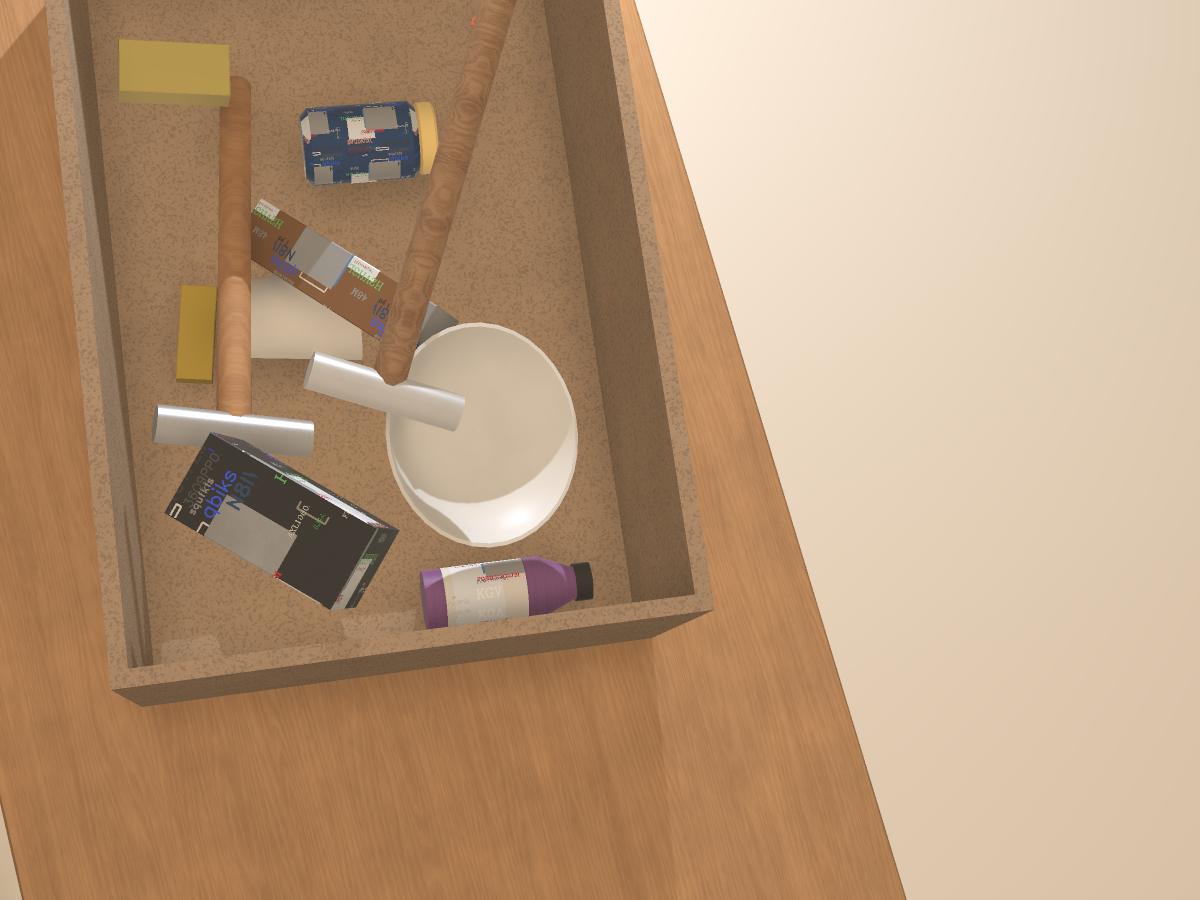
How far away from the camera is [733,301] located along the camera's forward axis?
2125 mm

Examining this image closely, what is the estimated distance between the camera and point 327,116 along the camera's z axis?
4.471 feet

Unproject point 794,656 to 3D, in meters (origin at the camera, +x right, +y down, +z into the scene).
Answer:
(0.158, 0.168, 1.405)

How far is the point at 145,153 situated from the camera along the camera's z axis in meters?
1.393

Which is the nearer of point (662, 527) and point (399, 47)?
point (662, 527)

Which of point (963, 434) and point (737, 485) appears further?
point (963, 434)

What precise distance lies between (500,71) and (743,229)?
0.737 m

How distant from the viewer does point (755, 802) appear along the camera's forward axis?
4.517ft

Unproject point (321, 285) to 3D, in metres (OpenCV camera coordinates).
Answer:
(-0.208, -0.123, 1.286)

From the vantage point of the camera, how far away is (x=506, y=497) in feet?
4.293

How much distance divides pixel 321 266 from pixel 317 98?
20.7 cm

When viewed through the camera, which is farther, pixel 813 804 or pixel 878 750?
pixel 878 750

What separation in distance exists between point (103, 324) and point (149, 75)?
22.9 centimetres

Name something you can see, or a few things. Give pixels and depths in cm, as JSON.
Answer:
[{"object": "hammer", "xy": [425, 250], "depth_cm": 120.5}]

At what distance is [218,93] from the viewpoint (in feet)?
4.387

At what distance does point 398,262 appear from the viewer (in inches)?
55.55

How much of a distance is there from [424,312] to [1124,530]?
1.236 m

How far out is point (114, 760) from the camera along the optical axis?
130.2cm
